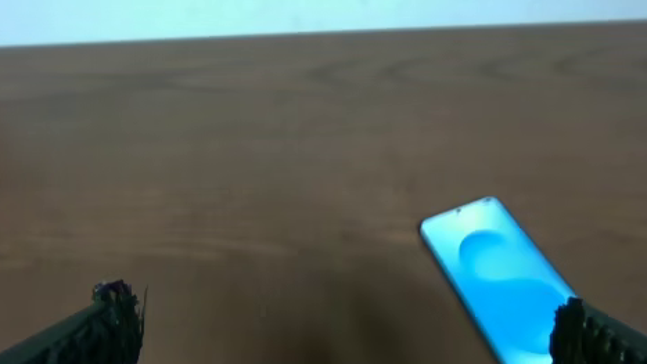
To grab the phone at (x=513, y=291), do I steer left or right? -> Going by the photo, right.
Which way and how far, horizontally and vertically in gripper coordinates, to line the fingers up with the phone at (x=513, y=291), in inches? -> Move the gripper 4.7 inches to the right and 5.8 inches down.
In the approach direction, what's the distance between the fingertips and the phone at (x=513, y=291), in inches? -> About 7.0 inches, forward only.
